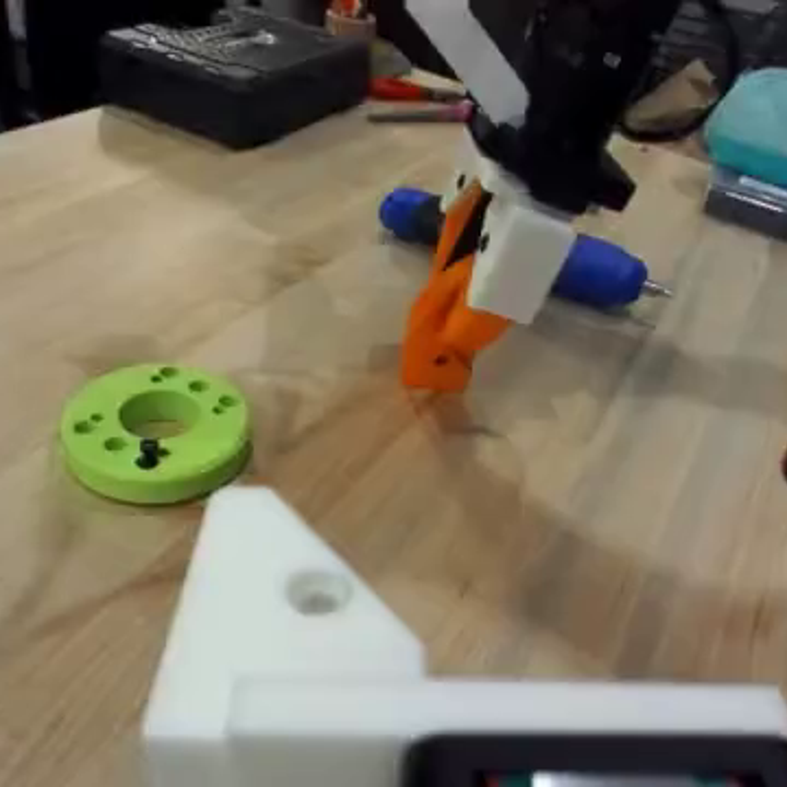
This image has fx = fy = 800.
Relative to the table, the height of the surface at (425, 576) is 0.0 centimetres.
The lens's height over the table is 28.0 centimetres.
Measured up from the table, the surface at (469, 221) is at 10.1 centimetres.
